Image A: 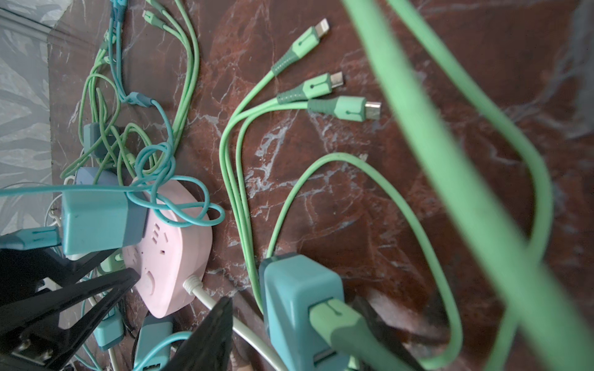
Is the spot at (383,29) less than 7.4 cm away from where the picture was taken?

no

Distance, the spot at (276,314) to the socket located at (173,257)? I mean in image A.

about 9.8 cm

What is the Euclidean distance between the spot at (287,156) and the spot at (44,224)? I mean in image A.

about 81.5 cm

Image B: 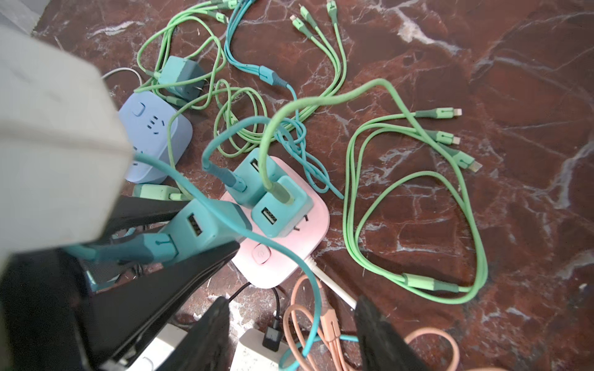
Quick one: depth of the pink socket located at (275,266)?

about 18.8 cm

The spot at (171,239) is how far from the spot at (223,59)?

about 24.0 cm

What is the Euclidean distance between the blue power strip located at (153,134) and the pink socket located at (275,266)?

about 20.3 cm

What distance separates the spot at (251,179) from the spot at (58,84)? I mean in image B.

about 11.9 cm

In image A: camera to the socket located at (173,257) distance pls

about 15.6 cm

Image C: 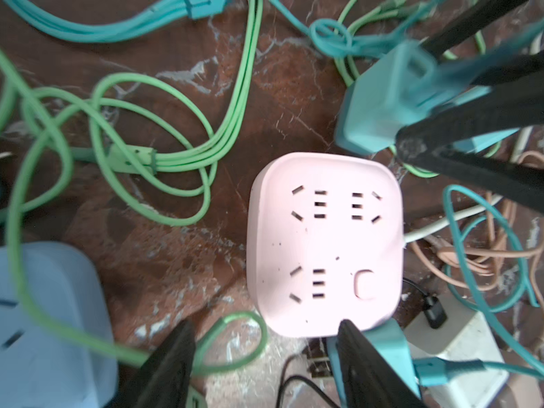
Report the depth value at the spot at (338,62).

about 17.0 cm

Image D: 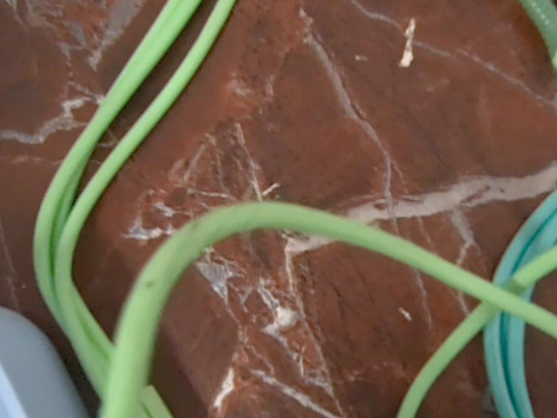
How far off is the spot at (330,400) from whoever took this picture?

about 13.8 cm

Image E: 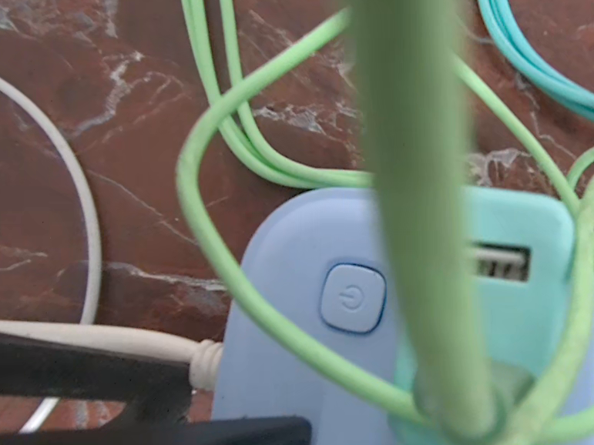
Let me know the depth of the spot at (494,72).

about 16.5 cm

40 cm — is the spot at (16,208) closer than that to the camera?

yes

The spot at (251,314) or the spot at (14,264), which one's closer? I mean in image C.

the spot at (14,264)

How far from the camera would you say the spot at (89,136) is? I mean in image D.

about 14.8 cm

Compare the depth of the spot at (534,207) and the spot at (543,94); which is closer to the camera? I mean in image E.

the spot at (534,207)

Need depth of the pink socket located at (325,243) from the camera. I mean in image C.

about 13.2 cm

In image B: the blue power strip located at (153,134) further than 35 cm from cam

no

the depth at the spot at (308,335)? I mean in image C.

about 12.8 cm

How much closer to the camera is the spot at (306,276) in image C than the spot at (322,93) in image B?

10.6 cm

